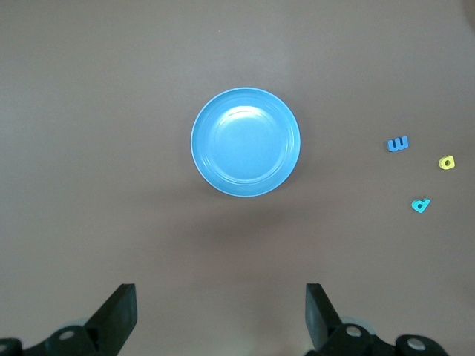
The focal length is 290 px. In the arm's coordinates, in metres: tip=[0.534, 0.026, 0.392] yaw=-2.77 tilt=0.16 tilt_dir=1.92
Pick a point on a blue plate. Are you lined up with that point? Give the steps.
Blue plate: at (245, 133)
Spot straight below the gripper: (234, 163)
Error right in the picture ≈ 0.021 m
Error up in the picture ≈ 0.055 m
Picture right, in the arm's axes = (cos(yaw), sin(yaw)) = (cos(-2.77), sin(-2.77)) = (-0.932, -0.363)
Picture up, in the arm's axes = (-sin(yaw), cos(yaw)) = (0.363, -0.932)
Move = error right · picture right + error up · picture up = 0.021 · (-0.932, -0.363) + 0.055 · (0.363, -0.932) = (0.000, -0.059) m
Target = tip + move = (0.534, 0.026) + (0.000, -0.059) = (0.534, -0.033) m
Distance to move = √(0.000² + (-0.059)²) = 0.059 m
Lined up (within 0.02 m)? 0.059 ≥ 0.02, so no
